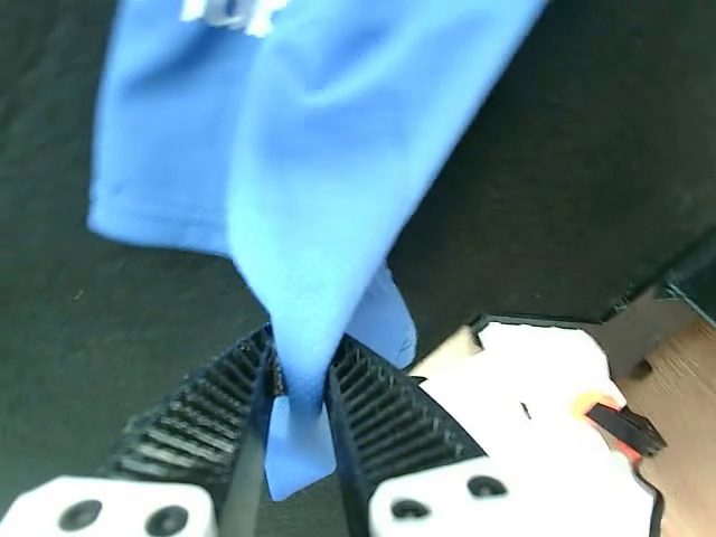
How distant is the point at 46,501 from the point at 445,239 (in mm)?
200

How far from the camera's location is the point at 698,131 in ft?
0.713

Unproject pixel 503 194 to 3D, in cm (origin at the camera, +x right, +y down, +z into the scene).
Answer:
(7.2, -3.1, 23.3)

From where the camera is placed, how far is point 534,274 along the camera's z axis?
10.27 inches

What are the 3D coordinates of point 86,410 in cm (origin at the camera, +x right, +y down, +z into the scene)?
(-13.6, 7.8, 26.8)

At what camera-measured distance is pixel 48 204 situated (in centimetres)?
21.4

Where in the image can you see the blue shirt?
(326,168)

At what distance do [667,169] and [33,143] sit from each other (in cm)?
26.9

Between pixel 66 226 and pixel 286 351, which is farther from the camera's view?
pixel 66 226

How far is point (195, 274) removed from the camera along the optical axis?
0.234 metres

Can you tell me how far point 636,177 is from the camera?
231mm

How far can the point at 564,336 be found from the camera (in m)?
0.280

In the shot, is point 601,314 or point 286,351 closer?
point 286,351

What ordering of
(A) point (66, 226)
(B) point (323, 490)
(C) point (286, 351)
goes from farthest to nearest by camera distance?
(B) point (323, 490), (A) point (66, 226), (C) point (286, 351)

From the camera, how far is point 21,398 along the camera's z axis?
26.4cm

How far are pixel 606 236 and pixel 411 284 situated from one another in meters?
0.098

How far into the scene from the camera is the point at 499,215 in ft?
0.788

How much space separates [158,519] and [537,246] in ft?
0.731
